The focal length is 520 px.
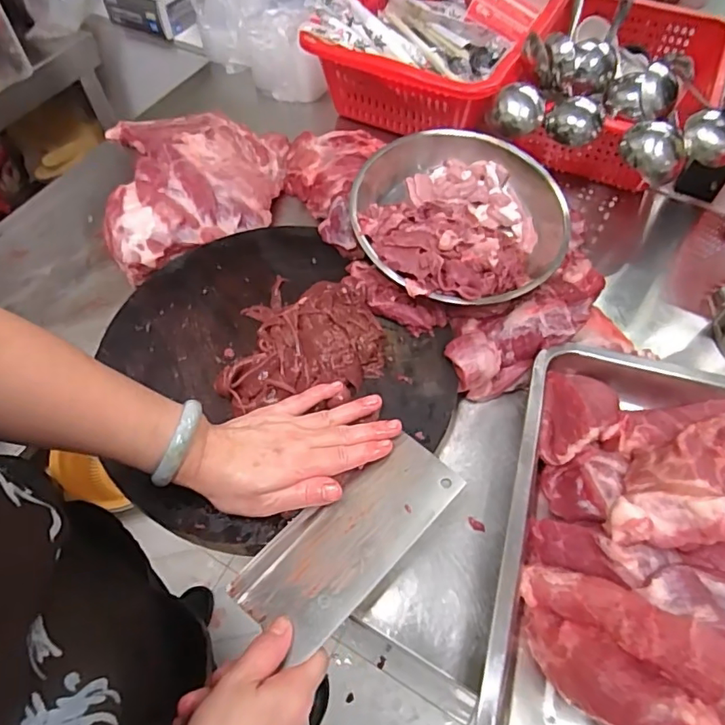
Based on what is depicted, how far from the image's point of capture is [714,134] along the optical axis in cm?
52.6

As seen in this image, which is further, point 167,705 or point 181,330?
point 181,330

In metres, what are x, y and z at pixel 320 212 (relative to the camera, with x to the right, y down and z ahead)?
(-0.048, -0.173, 0.601)

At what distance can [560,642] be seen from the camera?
361 mm

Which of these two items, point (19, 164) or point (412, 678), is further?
point (19, 164)

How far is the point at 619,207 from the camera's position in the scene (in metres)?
0.641

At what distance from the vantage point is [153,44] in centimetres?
93.5

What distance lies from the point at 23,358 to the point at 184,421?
0.109 metres

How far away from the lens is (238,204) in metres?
0.619

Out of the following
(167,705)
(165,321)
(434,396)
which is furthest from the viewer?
(165,321)

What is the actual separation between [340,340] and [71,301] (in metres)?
0.343

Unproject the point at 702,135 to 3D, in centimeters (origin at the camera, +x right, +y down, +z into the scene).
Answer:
(34.3, -22.9, 52.6)

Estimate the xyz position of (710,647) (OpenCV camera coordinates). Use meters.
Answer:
(0.222, 0.182, 0.332)

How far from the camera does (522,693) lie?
37.6 centimetres

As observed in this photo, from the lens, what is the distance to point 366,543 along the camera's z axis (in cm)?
38.8

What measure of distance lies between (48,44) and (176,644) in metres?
1.040

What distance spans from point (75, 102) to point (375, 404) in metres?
1.100

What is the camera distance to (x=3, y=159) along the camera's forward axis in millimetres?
1176

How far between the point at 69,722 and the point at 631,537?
351 mm

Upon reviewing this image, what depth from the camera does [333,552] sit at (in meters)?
0.388

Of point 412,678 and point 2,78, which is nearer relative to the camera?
point 2,78

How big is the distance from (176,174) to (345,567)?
0.484 metres

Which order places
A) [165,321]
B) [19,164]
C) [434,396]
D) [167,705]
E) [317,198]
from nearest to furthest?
1. [167,705]
2. [434,396]
3. [165,321]
4. [317,198]
5. [19,164]
